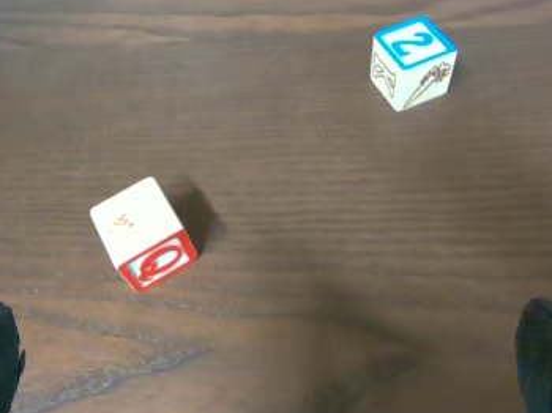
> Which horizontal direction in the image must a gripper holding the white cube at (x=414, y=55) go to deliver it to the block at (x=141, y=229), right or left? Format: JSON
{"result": "left"}
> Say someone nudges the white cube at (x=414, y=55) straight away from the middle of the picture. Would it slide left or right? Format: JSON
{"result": "right"}
